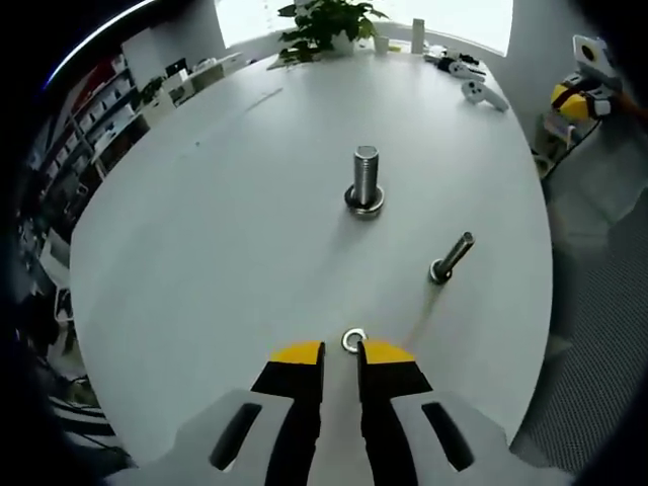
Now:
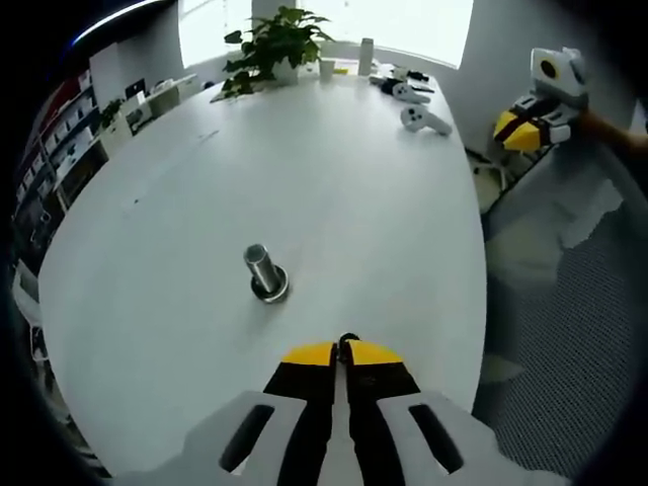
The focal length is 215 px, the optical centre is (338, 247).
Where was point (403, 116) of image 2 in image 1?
[464, 89]
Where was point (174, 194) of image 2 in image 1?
[242, 138]
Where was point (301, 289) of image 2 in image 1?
[389, 215]
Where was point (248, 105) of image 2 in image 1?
[307, 73]
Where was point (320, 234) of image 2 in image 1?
[404, 171]
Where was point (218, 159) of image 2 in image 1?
[288, 110]
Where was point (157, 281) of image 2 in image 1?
[222, 210]
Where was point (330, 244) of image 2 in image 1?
[414, 180]
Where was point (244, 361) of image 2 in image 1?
[325, 285]
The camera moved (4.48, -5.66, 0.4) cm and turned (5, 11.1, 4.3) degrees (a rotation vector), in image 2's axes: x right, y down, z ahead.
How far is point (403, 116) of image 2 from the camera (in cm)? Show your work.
Match in image 1: (464, 89)
Lens distortion: too large to triangulate
Estimated depth ≈ 41.6 cm
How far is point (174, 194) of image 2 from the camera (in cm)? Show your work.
Match in image 1: (242, 138)
Lens distortion: too large to triangulate
Estimated depth ≈ 27.7 cm
